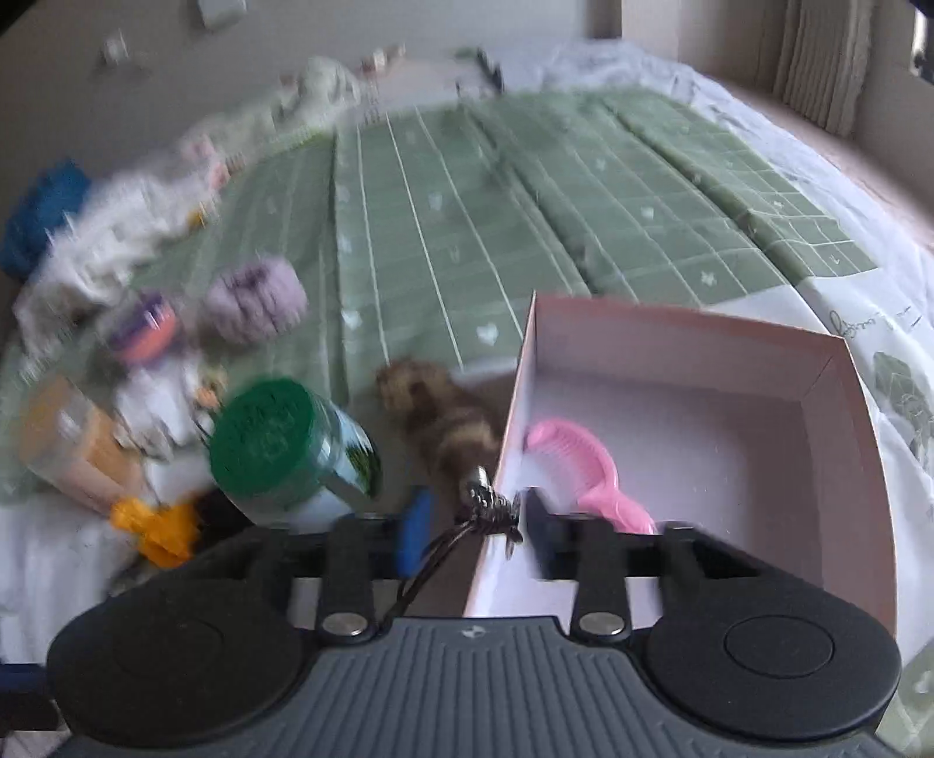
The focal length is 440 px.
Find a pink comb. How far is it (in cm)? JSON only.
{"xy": [589, 467], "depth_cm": 22.6}
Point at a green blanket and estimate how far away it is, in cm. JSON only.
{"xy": [525, 193], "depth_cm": 38.5}
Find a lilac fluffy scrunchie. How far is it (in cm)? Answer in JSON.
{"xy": [256, 298], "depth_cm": 28.2}
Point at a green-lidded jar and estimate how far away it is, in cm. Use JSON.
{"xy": [279, 444], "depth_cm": 17.7}
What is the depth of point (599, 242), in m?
0.334
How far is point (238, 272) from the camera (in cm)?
29.9
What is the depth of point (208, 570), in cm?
6.4
